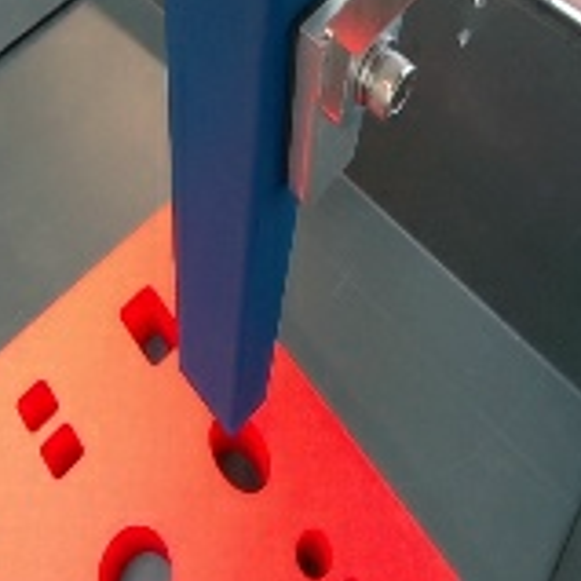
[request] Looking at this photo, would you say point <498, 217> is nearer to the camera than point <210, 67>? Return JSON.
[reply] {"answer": false}
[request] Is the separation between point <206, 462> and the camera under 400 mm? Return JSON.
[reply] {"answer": true}
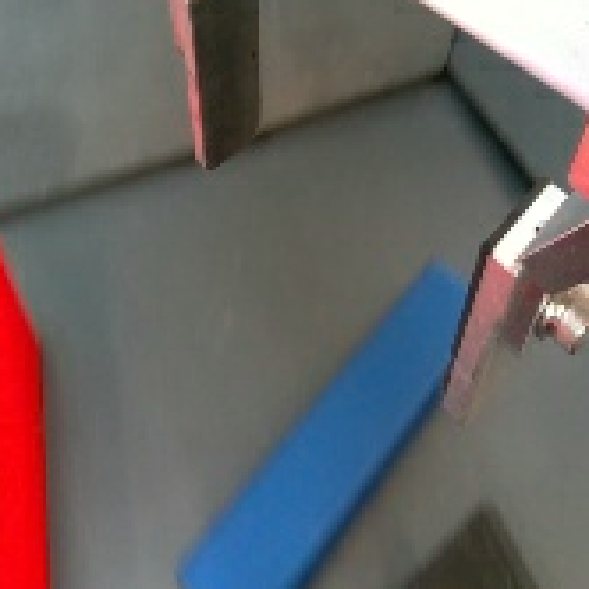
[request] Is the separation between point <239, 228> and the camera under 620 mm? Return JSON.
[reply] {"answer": true}
